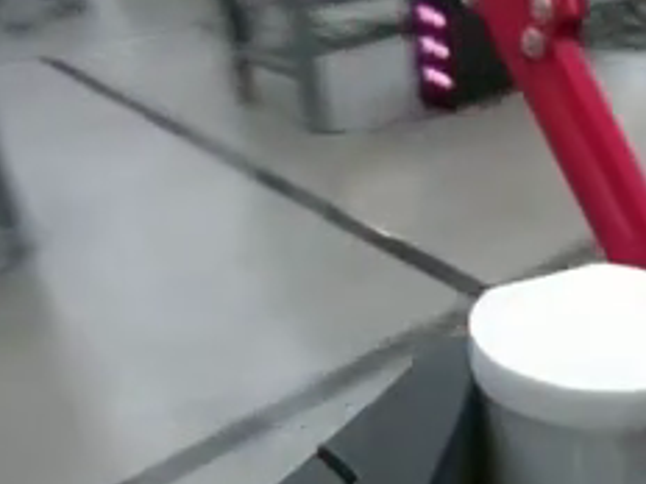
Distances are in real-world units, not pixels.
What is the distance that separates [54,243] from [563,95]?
2.80 meters

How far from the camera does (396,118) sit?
3492 millimetres

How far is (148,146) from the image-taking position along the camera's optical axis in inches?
143.00

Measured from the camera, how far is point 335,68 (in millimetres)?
3940

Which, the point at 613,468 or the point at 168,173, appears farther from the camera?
the point at 168,173

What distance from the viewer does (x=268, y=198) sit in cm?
299.8

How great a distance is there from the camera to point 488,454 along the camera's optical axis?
92 millimetres

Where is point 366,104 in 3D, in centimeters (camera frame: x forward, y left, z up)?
(364.2, -18.6, 54.9)

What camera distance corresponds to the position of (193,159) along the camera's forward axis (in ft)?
11.29

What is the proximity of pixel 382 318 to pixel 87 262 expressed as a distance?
99.7 cm

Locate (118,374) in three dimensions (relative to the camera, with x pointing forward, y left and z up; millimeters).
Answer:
(2230, 457, -307)

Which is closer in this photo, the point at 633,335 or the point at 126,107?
the point at 633,335

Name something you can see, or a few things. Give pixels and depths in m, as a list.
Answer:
- white cap (591,390): 0.082 m

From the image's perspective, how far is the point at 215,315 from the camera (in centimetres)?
239.2

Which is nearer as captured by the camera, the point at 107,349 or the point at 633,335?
the point at 633,335

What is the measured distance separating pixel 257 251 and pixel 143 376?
604 mm

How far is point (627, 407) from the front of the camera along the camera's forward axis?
8.2 centimetres

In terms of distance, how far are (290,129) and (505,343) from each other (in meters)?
3.51
